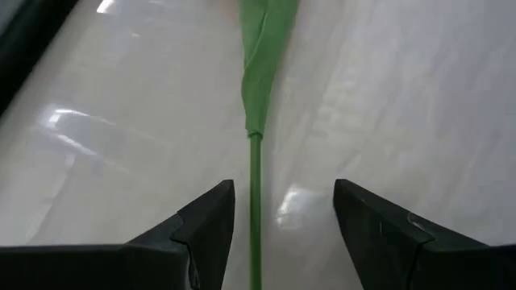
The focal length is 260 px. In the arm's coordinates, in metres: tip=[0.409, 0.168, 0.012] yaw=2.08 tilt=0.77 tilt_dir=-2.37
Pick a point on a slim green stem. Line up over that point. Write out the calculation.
Slim green stem: pixel (255, 201)
Spot straight below the gripper: (286, 195)
Offset right in the image ~ -0.014 m
Offset up in the image ~ -0.002 m
Image right, in the arm's axes = (cos(yaw), sin(yaw)) = (cos(2.08), sin(2.08)) = (-0.487, 0.873)
Image up, in the arm's axes = (-sin(yaw), cos(yaw)) = (-0.873, -0.487)
Move = offset right * image right + offset up * image up = -0.014 * (-0.487, 0.873) + (-0.002) * (-0.873, -0.487) = (0.009, -0.011) m
Goal = tip + move = (0.409, 0.168) + (0.009, -0.011) = (0.418, 0.157) m
Length of the move = sqrt(0.009**2 + (-0.011)**2) = 0.014 m
Lined up before moving (within 0.02 m)? 0.014 < 0.02, so yes
